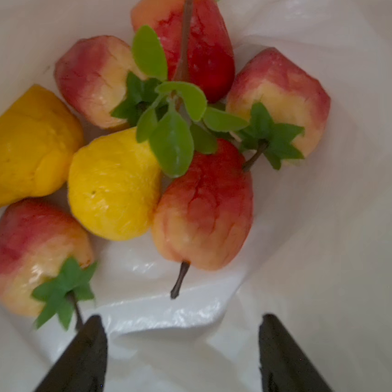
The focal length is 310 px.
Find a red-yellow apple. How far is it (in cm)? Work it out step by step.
Location: (203, 207)
Edges: (155, 244), (251, 183)
Size in the image = sqrt((251 - 155)^2 + (244 - 183)^2) = 114 px
Real size ≈ 5.9 cm
Depth = focal length * real size / size in the image = 310 * 5.9 / 114 = 16.0 cm
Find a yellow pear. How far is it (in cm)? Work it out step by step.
Location: (112, 183)
Edges: (99, 137), (131, 238)
Size in the image = sqrt((131 - 99)^2 + (238 - 137)^2) = 106 px
Real size ≈ 5.4 cm
Depth = focal length * real size / size in the image = 310 * 5.4 / 106 = 15.8 cm
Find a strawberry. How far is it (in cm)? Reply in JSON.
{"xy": [36, 255], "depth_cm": 15.8}
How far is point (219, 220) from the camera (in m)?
0.15
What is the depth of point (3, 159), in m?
0.17
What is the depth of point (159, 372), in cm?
18.2
